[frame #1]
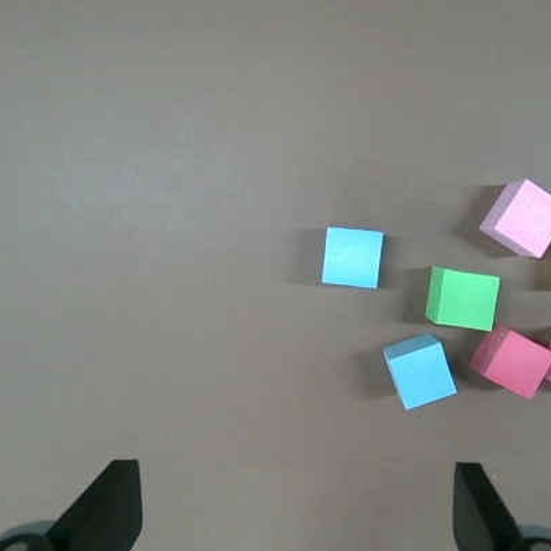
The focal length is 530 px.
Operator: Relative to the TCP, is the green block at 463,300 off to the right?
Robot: Yes.
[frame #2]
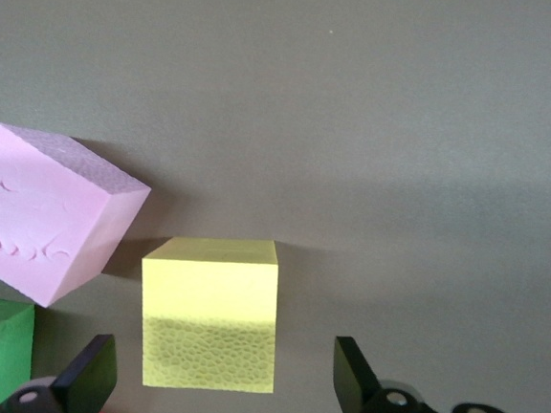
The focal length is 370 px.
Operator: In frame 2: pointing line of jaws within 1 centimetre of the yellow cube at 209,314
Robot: No.
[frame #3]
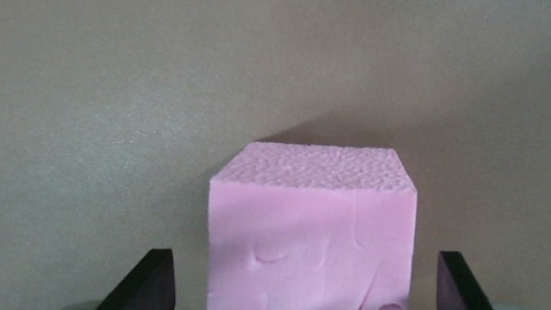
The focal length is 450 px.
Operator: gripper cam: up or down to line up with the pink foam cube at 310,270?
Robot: Up, as the camera sees it.
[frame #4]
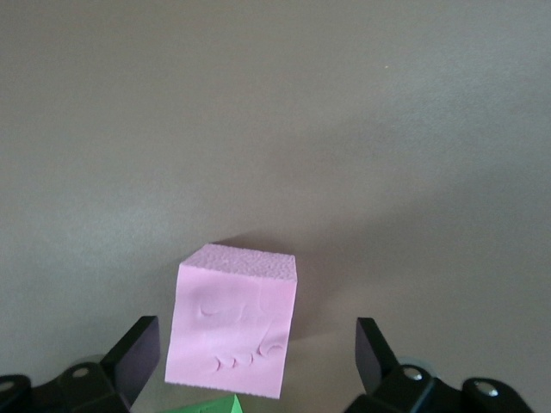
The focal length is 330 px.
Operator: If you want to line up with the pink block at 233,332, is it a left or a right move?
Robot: Easy: left.
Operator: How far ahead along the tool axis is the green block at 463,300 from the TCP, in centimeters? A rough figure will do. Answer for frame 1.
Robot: That'd be 42 centimetres.
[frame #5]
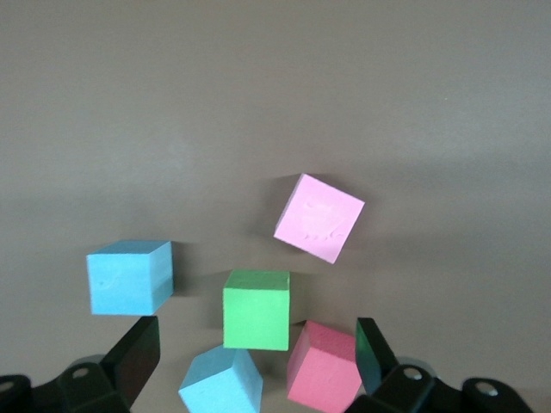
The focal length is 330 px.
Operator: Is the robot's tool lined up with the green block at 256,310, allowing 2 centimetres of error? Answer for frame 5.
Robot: No.
